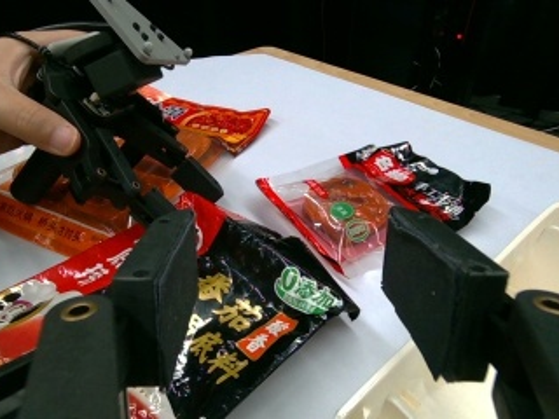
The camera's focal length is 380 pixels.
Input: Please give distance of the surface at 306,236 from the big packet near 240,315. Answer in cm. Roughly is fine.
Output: 8
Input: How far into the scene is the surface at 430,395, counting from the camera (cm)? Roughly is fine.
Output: 19
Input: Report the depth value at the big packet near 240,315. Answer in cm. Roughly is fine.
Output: 21
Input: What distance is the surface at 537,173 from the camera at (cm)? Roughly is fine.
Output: 35
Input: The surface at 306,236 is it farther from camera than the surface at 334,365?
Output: Yes.
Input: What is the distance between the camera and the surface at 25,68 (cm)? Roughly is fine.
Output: 22
